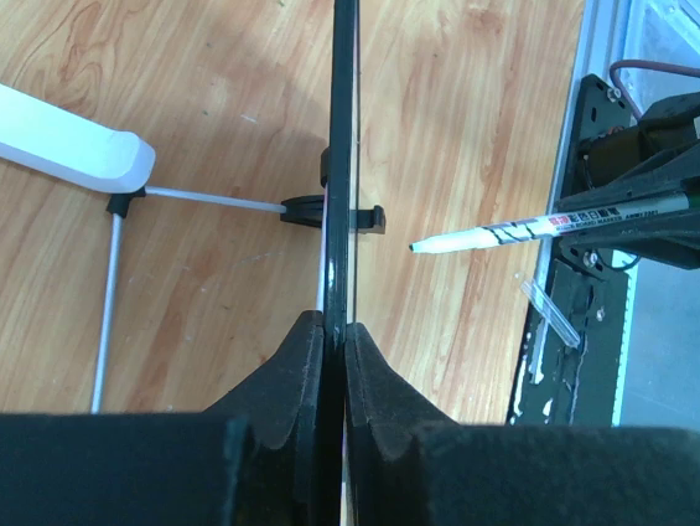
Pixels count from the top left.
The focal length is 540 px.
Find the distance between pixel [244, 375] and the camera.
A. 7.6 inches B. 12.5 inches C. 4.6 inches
B
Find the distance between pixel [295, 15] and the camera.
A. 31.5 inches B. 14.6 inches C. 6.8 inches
B
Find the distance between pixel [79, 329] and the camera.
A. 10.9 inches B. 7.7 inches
A
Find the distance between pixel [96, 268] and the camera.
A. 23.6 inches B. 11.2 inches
B
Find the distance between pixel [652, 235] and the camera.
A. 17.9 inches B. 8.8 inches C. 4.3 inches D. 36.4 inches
B
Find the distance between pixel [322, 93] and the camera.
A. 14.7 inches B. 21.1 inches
A
